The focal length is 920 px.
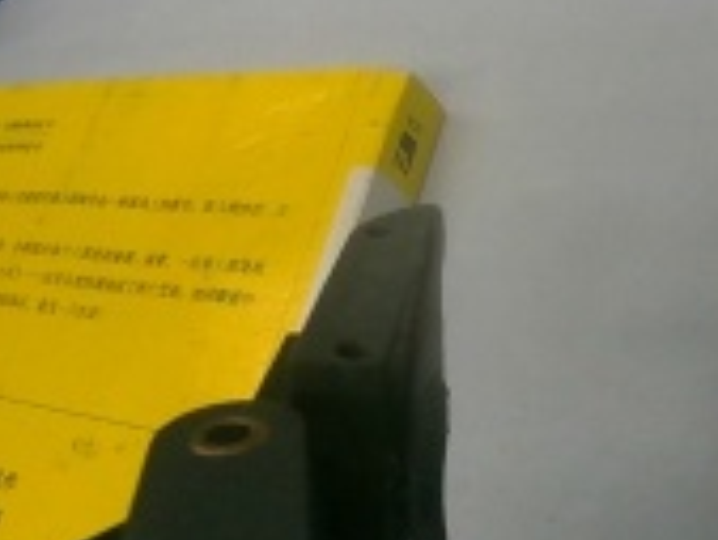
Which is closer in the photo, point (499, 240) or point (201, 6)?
point (499, 240)

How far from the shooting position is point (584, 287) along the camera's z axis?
14.2 cm

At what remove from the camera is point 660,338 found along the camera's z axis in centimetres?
13.2

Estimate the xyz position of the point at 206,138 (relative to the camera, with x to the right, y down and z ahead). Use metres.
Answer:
(-0.028, -0.026, 0.182)

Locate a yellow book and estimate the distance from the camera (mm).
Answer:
[78, 235], 190 mm

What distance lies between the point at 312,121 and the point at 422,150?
2.1cm

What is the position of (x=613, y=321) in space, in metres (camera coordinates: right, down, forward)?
(0.039, 0.008, 0.137)

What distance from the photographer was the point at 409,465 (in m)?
0.077

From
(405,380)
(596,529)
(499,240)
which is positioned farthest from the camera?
(499,240)

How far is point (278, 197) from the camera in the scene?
0.544 feet

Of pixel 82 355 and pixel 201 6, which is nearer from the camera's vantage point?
pixel 82 355

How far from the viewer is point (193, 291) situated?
0.548 feet

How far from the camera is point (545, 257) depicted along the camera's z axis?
149 millimetres

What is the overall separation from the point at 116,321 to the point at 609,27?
0.103 m

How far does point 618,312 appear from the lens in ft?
0.451

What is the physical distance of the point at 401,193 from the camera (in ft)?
0.538

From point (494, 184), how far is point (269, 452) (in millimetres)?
100

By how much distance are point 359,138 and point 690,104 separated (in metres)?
0.057
